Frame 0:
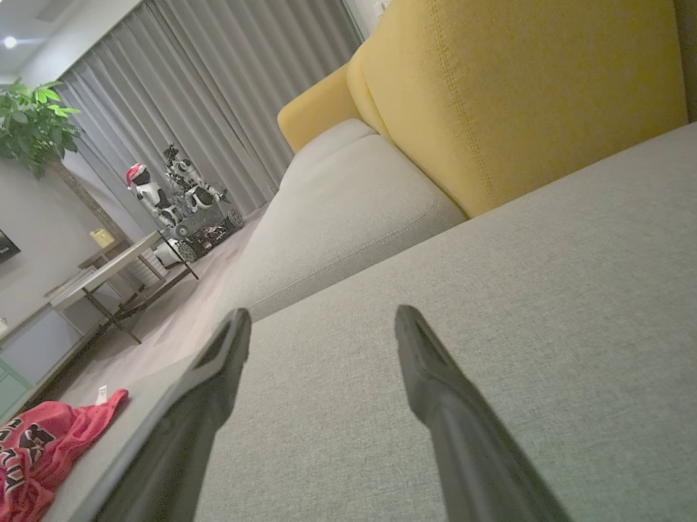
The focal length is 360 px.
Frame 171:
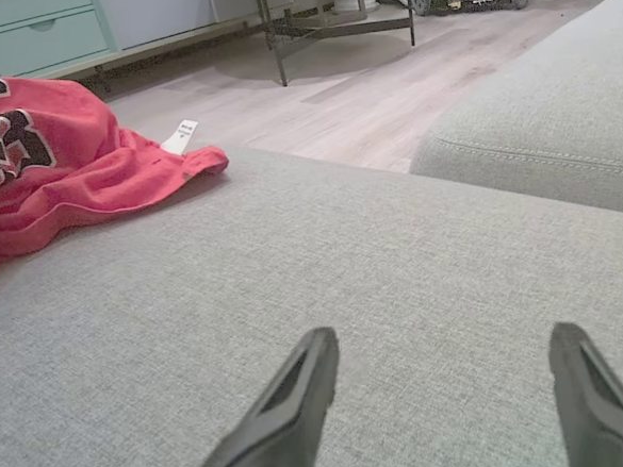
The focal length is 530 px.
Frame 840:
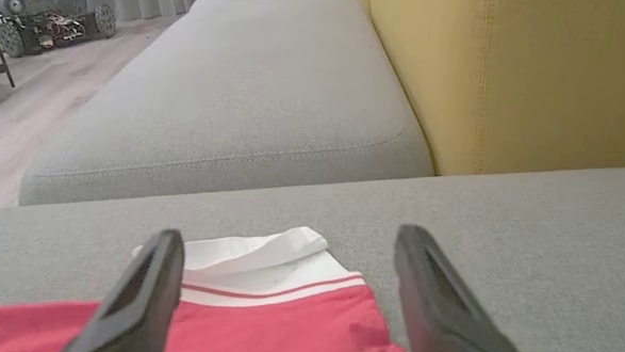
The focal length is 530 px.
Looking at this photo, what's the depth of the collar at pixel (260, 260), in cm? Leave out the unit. 35.7
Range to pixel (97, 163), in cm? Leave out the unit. 67.9
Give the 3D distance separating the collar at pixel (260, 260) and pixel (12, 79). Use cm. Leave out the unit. 260.3
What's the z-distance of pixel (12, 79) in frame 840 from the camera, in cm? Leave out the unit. 247.4
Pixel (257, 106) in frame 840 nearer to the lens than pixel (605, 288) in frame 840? No.
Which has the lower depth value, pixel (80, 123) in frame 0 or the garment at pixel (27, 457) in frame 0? garment at pixel (27, 457) in frame 0
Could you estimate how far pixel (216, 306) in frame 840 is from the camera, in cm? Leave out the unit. 31.9
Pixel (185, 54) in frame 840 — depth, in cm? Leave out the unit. 100.5
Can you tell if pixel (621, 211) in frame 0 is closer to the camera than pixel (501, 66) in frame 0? Yes.
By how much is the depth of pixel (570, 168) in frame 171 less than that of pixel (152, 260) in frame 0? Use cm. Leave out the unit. 297.1
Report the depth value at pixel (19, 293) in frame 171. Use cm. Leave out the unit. 32.0
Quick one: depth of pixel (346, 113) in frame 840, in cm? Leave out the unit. 71.9
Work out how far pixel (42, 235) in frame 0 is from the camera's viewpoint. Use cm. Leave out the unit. 273.0
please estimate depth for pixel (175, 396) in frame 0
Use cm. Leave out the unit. 7.2
